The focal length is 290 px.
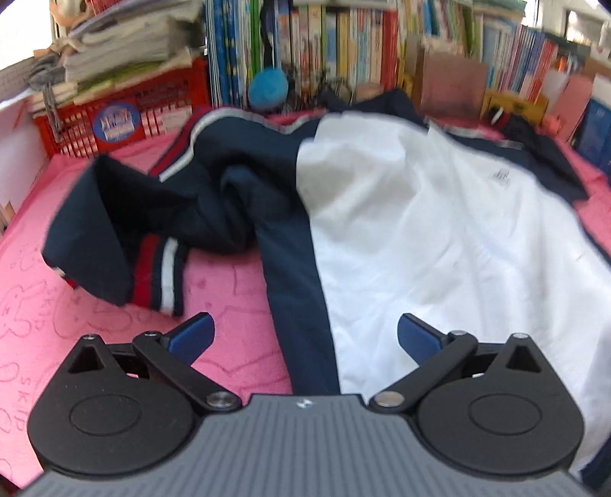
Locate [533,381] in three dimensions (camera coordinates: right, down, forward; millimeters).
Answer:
(62, 36, 53)

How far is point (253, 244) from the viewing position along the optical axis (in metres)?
0.242

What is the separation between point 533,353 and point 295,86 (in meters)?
0.538

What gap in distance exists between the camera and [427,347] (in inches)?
4.19

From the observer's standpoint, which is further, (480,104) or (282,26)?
(480,104)

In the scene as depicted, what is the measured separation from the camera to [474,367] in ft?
0.274

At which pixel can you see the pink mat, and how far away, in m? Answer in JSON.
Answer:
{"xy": [229, 344], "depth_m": 0.175}

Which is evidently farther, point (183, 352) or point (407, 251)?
point (407, 251)

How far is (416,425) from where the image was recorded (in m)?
0.051

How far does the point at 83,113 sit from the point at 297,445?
0.596m

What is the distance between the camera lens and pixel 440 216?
24.0 cm

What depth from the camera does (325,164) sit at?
0.791ft

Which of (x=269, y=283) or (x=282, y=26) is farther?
(x=282, y=26)

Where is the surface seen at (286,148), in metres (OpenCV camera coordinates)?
(-0.020, -0.096, 0.260)

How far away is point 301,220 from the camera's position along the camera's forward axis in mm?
243

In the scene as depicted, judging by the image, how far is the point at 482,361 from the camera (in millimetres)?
82

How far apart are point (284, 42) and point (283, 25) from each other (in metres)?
0.035

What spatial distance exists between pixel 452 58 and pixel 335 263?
49.1 cm
